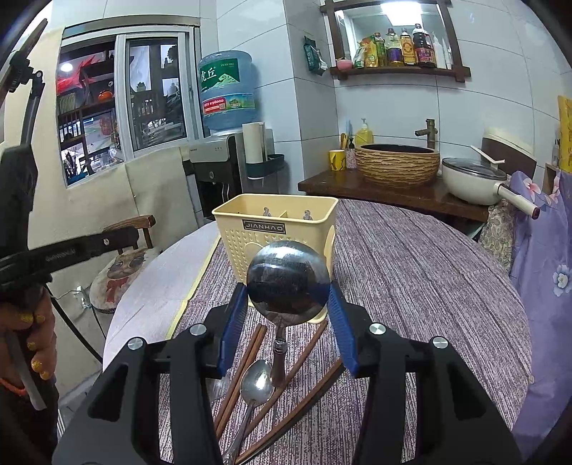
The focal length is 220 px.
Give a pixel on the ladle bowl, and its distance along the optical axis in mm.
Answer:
(288, 283), 109 mm

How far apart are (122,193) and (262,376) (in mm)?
959

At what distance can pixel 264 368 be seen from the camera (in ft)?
0.672

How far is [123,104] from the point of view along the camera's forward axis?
26.00 inches

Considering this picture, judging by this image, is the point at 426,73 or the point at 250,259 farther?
the point at 426,73

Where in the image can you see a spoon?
[256, 381]

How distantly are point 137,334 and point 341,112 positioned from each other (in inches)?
52.04

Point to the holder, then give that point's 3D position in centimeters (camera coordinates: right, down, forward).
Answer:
[275, 229], at (-1.1, -0.2, 23.0)

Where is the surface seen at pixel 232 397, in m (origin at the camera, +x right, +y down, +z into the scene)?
(-0.058, 0.179, 0.182)

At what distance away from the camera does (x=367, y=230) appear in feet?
1.606

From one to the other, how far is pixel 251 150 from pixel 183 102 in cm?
54.0

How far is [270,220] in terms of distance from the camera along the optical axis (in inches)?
8.93

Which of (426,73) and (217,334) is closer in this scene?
(217,334)

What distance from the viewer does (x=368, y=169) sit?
78.8 centimetres

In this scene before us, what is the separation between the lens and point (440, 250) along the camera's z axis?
377 millimetres

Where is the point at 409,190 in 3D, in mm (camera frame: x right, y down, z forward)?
(458, -153, 719)

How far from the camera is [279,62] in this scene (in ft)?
2.566

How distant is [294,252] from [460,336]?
10.93 inches

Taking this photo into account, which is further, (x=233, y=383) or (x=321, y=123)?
(x=321, y=123)

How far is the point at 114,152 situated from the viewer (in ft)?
2.511

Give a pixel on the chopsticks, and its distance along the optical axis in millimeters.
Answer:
[247,361], 226 millimeters
